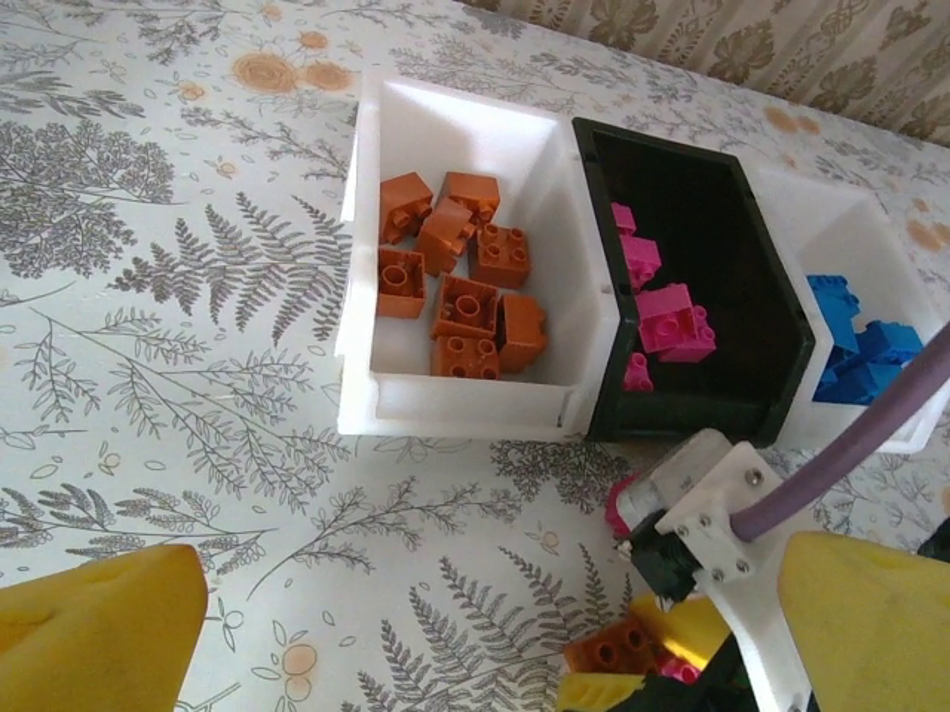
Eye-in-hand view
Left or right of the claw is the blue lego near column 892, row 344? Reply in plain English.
Horizontally, the blue lego near column 892, row 344 is offset from the gripper to the right.
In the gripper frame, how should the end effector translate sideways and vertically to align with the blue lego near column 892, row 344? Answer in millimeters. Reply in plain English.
To center the blue lego near column 892, row 344 on the tool axis, the gripper moves 247 millimeters to the right and 73 millimeters down.
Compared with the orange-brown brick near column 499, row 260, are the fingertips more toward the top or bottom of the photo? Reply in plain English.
The fingertips are nearer the bottom of the photo than the orange-brown brick near column 499, row 260.
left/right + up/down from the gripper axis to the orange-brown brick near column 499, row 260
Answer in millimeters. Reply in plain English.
To line the gripper up with the orange-brown brick near column 499, row 260 in its own frame, it should move 8 millimeters to the right and 25 millimeters down.
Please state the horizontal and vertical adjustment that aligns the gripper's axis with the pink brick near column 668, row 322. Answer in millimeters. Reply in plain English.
The in-plane displacement from the gripper axis to the pink brick near column 668, row 322 amounts to 109 millimeters to the right and 59 millimeters down.
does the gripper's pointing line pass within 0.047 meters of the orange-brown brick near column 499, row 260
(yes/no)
Yes.
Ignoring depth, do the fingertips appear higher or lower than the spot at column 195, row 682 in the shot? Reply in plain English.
In the shot, the fingertips appear higher than the spot at column 195, row 682.
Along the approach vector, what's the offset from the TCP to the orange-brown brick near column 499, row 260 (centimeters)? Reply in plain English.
The axial distance from the jaws to the orange-brown brick near column 499, row 260 is 25.9 centimeters.
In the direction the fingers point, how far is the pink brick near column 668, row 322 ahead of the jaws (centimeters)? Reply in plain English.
Counting only the direction the gripper points, the pink brick near column 668, row 322 is ahead of the jaw tips by 24.7 centimeters.
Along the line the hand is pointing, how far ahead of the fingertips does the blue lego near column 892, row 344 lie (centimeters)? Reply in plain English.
The gripper's remaining advance to be level with the blue lego near column 892, row 344 is 24.7 centimeters.
